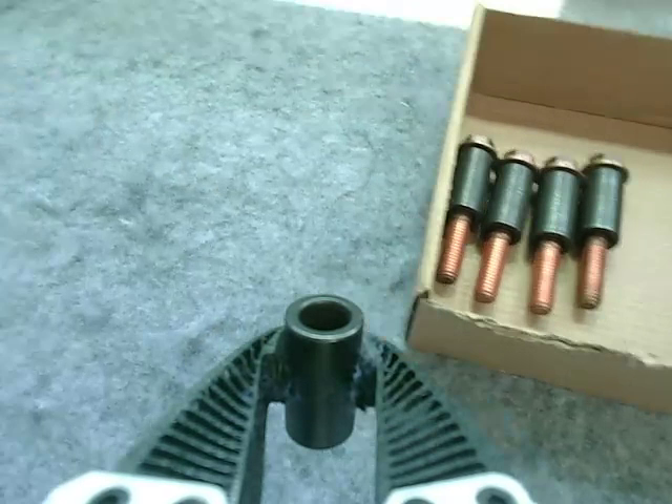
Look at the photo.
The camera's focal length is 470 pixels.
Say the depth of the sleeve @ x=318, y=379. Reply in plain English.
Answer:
The distance from the camera to the sleeve @ x=318, y=379 is 4 in.
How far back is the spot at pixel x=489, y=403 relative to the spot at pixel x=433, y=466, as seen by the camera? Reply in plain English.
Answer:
Seen from the camera, the spot at pixel x=489, y=403 lies further off than the spot at pixel x=433, y=466 by about 4 in.
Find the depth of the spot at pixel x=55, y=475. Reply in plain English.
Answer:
From the lens, the spot at pixel x=55, y=475 is about 7 in away.
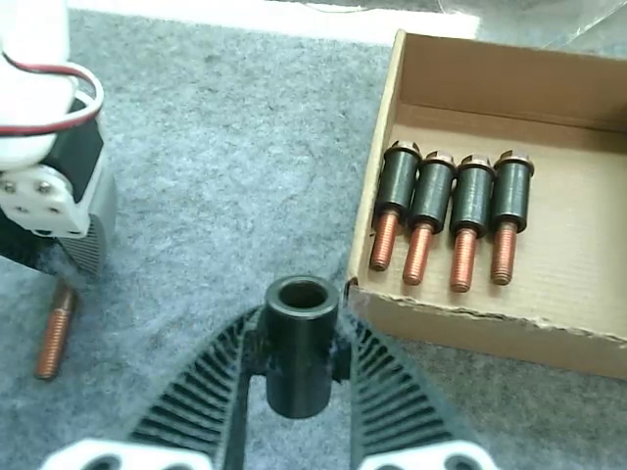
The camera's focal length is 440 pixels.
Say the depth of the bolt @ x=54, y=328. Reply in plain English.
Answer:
The distance from the camera to the bolt @ x=54, y=328 is 8 in.
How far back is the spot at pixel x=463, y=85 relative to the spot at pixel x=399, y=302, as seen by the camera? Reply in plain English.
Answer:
Seen from the camera, the spot at pixel x=463, y=85 lies further off than the spot at pixel x=399, y=302 by about 4 in.
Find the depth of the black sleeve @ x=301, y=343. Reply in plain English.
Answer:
From the lens, the black sleeve @ x=301, y=343 is about 4 in away.
